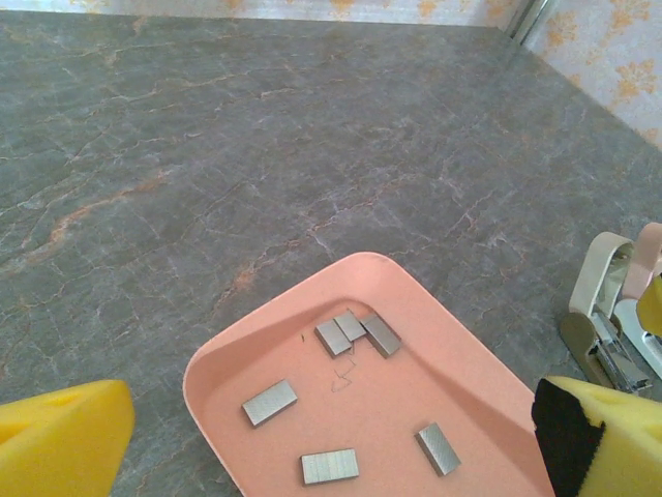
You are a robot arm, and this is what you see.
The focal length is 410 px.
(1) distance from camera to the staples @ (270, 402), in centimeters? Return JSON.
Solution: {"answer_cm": 20.3}
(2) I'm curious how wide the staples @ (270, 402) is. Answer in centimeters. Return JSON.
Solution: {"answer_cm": 1.2}
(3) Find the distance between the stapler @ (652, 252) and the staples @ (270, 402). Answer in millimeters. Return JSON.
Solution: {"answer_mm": 273}
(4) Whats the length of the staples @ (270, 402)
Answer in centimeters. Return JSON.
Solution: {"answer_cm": 2.5}
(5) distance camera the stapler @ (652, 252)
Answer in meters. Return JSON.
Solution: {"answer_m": 0.277}
